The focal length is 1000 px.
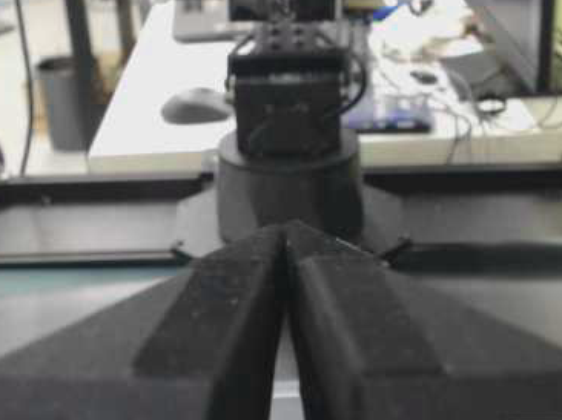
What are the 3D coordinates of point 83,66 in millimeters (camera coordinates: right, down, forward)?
(-458, -334, 2315)

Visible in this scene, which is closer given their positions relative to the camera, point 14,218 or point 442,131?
point 14,218

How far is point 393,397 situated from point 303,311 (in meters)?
0.04

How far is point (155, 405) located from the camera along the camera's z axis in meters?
0.08

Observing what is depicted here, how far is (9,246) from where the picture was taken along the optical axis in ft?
2.68

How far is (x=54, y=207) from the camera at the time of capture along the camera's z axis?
0.87m

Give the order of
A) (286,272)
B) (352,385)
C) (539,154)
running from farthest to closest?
(539,154)
(286,272)
(352,385)

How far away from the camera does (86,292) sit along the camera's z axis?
74.6cm

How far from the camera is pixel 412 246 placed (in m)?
0.80

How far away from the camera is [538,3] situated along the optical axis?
103.9 cm

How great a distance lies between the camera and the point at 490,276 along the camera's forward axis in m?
0.76

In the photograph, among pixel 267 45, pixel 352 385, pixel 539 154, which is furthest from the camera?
pixel 539 154

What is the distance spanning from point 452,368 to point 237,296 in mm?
33

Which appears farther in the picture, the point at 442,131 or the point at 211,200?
the point at 442,131

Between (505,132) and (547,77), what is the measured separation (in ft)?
0.33

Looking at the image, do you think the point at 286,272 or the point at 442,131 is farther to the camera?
the point at 442,131

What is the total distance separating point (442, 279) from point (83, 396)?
68.6 centimetres

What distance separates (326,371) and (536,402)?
1.13 inches

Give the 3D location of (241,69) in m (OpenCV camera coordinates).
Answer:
(-0.028, -0.101, 0.716)

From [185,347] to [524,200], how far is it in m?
0.81

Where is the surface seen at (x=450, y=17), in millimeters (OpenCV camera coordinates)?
(261, -296, 1539)

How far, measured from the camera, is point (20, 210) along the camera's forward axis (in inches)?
34.28

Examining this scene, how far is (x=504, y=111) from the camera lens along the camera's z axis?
3.920ft
